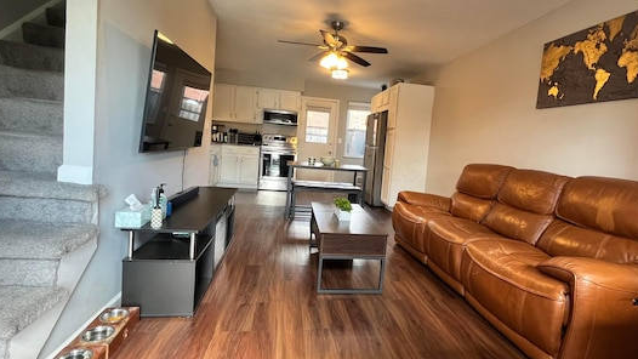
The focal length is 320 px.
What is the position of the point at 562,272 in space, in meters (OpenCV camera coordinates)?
(1.24, 0.47, 1.57)

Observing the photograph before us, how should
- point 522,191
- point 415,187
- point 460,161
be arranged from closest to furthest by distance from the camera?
point 522,191
point 460,161
point 415,187

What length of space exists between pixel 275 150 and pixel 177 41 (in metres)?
4.21

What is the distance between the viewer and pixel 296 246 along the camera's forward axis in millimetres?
3529

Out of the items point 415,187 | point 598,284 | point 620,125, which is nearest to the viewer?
point 598,284

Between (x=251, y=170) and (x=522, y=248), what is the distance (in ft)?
18.0

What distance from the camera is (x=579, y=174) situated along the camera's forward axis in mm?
2557

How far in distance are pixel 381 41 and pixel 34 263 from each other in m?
4.10

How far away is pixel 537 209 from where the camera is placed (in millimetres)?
2550

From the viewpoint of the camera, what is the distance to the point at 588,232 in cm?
208

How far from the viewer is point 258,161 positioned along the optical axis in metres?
6.93

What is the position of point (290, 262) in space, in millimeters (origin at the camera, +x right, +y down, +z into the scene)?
(-254, 771, 3080)

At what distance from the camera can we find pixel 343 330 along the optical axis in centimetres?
201

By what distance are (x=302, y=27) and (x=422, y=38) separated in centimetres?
153

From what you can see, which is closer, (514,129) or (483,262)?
(483,262)

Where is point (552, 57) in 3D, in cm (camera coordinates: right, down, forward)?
(220, -115, 286)

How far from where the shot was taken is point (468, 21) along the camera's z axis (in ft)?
11.0

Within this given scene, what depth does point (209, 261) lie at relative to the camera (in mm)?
2652

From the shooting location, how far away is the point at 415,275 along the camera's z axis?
289 centimetres

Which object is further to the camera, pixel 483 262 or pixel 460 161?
pixel 460 161

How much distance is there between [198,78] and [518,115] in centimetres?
322

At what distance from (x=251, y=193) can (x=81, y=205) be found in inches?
188

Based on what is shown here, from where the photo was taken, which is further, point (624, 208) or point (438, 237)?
point (438, 237)
